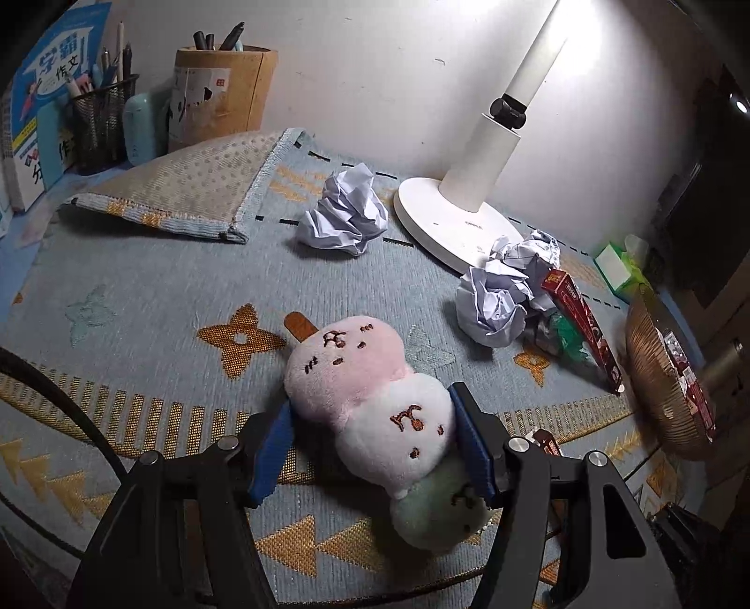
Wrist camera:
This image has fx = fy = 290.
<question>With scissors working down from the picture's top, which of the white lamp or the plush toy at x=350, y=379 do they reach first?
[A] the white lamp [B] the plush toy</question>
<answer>A</answer>
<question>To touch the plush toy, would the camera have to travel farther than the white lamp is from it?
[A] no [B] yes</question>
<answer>A</answer>
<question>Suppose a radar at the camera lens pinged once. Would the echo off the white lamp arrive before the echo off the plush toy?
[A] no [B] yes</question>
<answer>A</answer>
